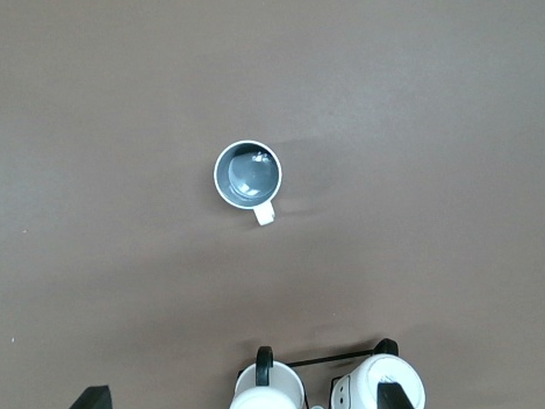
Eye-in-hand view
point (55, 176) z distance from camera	66 cm
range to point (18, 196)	66 cm
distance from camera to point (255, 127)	64 cm
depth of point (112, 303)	67 cm
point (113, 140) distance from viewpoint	65 cm
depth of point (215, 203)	65 cm
